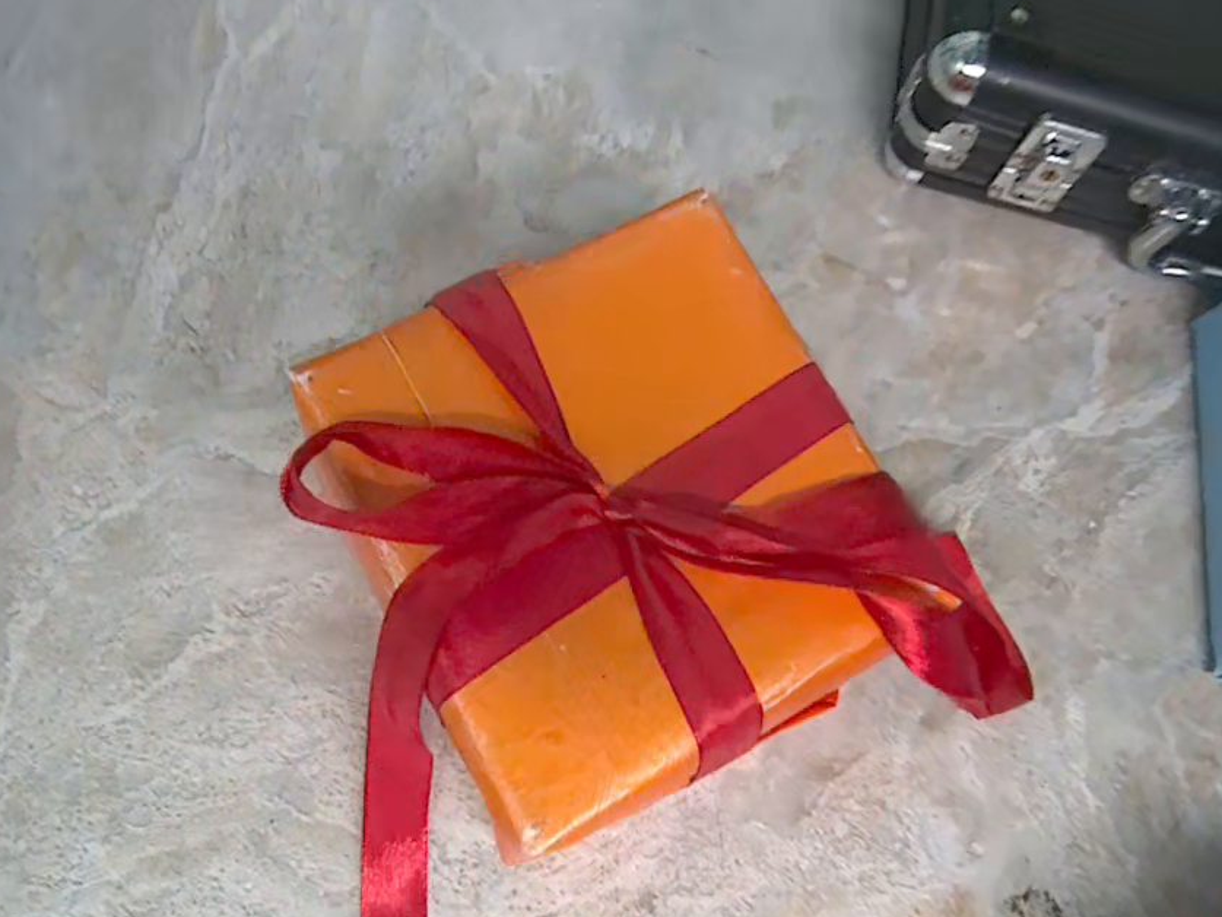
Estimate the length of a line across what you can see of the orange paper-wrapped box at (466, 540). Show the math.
True span ≈ 13.7 cm
Opposite edges: (338, 351), (646, 804)
Span in the image = √((646 - 338)² + (804 - 351)²) = 548 px
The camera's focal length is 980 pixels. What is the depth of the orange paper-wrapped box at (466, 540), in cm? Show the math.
Depth = focal length × true span / span in the image = 980 × 13.7 / 548 = 24.5 cm
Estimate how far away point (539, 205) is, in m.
0.374
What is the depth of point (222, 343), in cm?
34.1
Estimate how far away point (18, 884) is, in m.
0.290
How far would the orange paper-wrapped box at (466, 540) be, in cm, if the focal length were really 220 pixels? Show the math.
Depth = focal length × true span / span in the image = 220 × 13.7 / 548 = 5.5 cm
